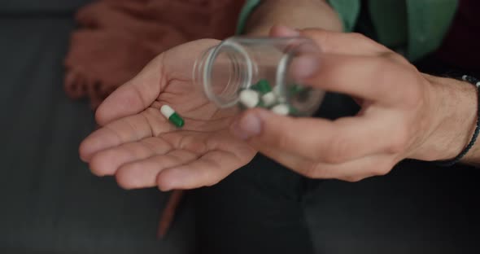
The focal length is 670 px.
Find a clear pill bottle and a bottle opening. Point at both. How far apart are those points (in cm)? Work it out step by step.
Clear pill bottle: pixel (258, 74), depth ≈ 41.6 cm
Bottle opening: pixel (224, 73), depth ≈ 43.0 cm
Gap across the image ≈ 2.2 cm
Depth gap = 43.0 - 41.6 = 1.4 cm
Distance = √(gap across the image² + depth gap²) = √(2.2² + 1.4²) = 2.6 cm
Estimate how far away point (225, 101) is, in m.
0.42
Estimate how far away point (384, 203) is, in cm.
55.6
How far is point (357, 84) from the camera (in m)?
0.35
